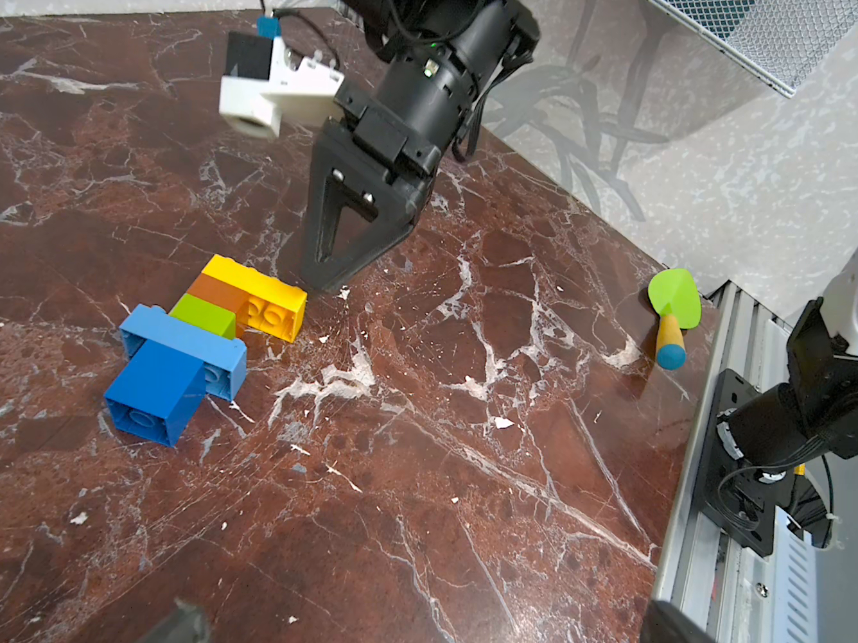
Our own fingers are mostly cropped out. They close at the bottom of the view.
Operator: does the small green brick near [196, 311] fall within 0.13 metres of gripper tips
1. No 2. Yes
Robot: 1
